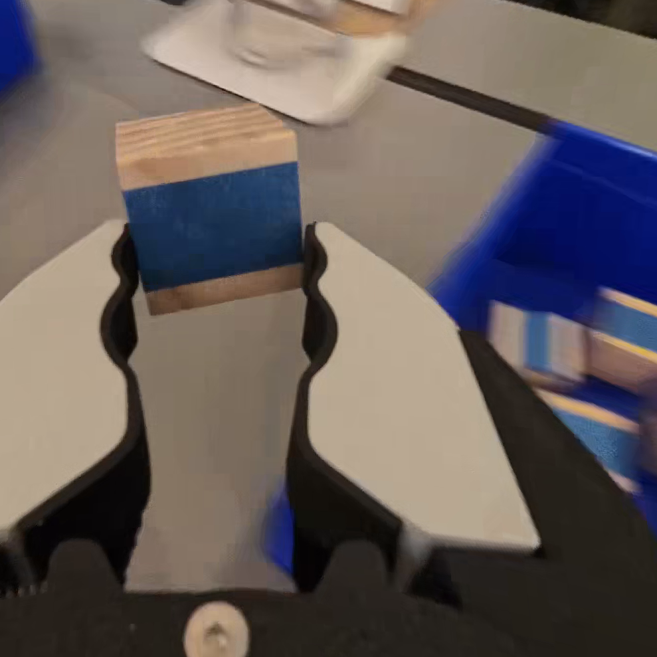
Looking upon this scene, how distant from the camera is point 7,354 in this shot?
7.9 cm

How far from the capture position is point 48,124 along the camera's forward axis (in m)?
0.448

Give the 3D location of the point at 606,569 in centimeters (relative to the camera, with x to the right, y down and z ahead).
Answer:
(2.9, 2.5, 6.9)

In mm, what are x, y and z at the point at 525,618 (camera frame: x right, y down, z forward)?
(19, 29, 63)

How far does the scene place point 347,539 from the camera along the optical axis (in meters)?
0.076

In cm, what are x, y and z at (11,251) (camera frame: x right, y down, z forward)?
(-25.3, -6.1, 38.1)

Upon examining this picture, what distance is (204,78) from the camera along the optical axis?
19.19 inches

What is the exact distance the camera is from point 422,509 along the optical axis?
0.232 feet

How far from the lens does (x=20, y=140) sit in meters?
0.436

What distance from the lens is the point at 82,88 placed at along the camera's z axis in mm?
475

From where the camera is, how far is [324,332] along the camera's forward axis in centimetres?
9.9

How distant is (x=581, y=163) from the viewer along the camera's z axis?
0.351 metres
